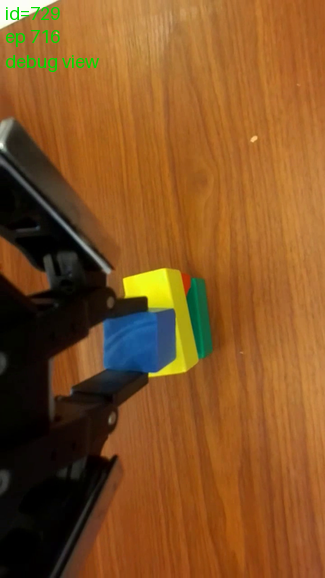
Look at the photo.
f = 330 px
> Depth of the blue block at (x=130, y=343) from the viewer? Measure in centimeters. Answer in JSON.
{"answer_cm": 15.9}
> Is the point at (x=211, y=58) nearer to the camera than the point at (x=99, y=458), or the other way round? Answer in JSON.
{"answer": "point at (x=99, y=458)"}
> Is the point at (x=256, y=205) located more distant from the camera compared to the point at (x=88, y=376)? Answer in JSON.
{"answer": false}
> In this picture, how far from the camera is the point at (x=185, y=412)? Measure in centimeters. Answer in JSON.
{"answer_cm": 27.0}
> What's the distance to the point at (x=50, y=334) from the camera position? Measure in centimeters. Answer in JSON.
{"answer_cm": 8.8}
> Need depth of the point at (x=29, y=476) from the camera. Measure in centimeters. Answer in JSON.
{"answer_cm": 7.8}
